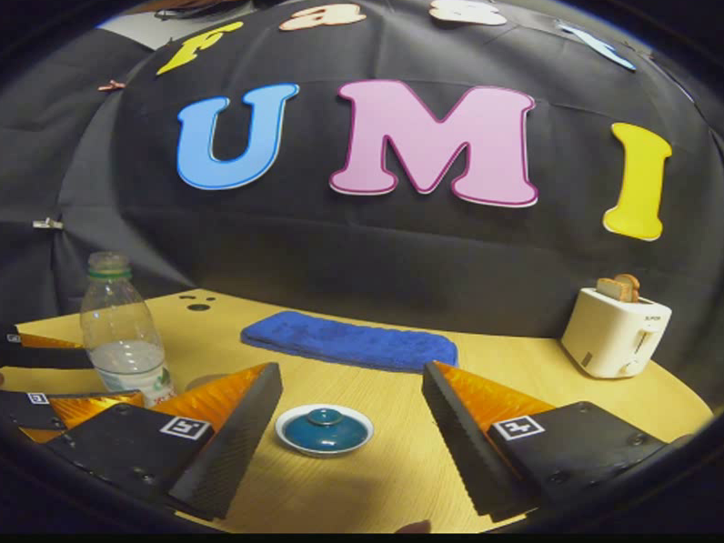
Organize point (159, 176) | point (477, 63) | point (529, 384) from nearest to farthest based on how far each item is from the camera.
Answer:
point (529, 384)
point (477, 63)
point (159, 176)

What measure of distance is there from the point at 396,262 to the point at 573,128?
515 millimetres

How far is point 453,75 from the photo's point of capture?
1.517ft

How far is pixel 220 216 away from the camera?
632mm

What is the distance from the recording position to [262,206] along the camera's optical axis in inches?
23.77

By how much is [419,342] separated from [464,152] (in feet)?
1.360

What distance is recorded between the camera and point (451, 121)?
47.5cm

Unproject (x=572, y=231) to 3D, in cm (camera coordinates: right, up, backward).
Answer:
(42.0, 8.6, -46.0)

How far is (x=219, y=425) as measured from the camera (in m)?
0.080

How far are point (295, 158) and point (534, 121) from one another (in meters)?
0.515

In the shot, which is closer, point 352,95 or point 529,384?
point 529,384

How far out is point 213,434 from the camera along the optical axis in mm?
71

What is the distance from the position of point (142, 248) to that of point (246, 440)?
3.027 feet

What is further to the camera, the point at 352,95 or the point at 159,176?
the point at 159,176

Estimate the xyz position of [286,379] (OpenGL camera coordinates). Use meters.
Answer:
(-0.103, -0.172, -0.368)

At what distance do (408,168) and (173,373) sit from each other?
558mm

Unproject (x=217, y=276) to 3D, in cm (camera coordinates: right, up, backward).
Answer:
(-37.9, -1.9, -69.5)

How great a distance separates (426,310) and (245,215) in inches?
18.52

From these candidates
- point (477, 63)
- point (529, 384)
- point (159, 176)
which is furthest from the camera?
point (159, 176)

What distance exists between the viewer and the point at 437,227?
1.755 ft

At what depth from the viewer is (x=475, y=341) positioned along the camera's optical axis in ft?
1.801

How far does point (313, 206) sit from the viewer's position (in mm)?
579

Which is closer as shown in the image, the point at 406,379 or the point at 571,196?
the point at 406,379
